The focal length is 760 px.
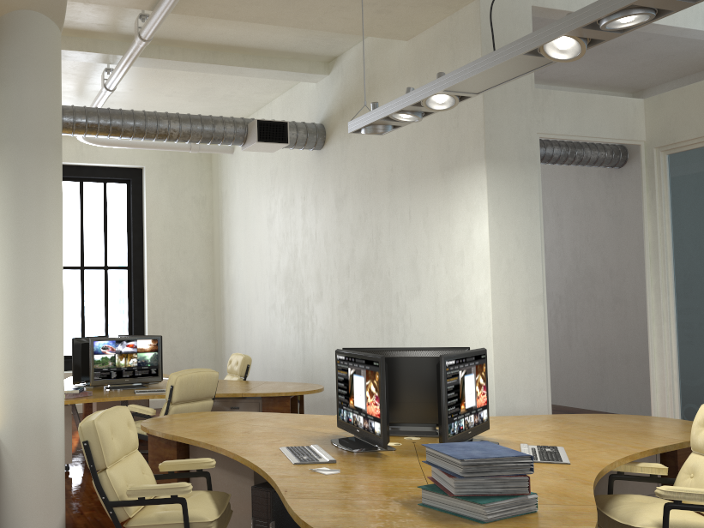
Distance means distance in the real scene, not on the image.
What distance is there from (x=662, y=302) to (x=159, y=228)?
301 inches

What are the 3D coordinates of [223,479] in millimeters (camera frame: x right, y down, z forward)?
(-862, 1459, 5056)

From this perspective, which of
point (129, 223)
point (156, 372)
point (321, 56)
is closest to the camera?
point (156, 372)

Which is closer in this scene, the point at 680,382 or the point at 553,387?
the point at 680,382

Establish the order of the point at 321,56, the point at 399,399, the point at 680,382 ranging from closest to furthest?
1. the point at 399,399
2. the point at 680,382
3. the point at 321,56

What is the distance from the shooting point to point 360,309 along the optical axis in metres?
8.37

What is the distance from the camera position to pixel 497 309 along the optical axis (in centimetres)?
657

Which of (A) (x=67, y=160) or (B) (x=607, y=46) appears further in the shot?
(A) (x=67, y=160)

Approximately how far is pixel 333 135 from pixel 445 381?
520 centimetres

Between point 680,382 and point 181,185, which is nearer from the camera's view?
point 680,382

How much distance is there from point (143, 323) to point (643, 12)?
9.82 meters

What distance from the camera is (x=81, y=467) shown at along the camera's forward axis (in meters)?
7.31

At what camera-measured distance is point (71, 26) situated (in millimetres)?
7285

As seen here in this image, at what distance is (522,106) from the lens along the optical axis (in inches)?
269

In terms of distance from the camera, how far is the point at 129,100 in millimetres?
10005

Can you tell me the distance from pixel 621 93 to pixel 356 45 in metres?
4.53

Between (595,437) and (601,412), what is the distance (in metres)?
7.07

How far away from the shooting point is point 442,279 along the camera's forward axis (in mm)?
7119

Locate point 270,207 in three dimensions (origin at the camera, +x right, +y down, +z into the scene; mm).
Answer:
(-1127, -790, 10512)

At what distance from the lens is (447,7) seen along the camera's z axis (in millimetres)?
6839

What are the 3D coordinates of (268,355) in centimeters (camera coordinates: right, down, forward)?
(-115, 127, 1054)

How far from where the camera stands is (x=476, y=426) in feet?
15.3

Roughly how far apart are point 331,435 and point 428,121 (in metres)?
3.52
